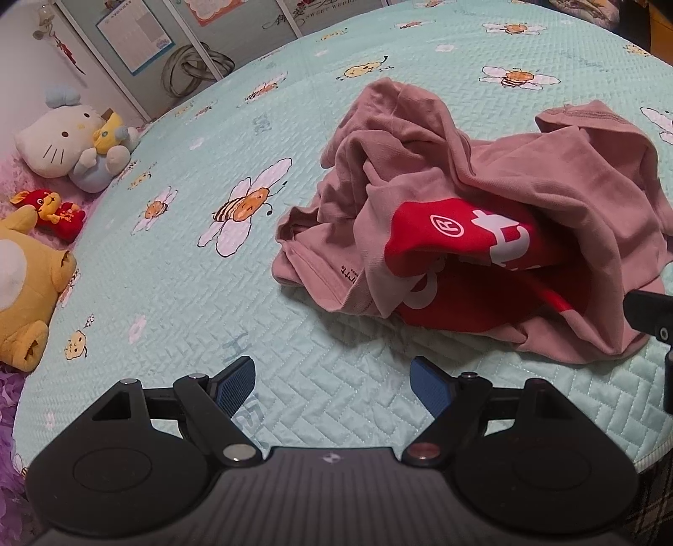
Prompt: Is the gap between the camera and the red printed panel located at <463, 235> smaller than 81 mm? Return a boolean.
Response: False

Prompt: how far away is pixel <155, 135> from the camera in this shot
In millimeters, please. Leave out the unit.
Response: 1108

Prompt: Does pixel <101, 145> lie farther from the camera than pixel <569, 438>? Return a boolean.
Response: True

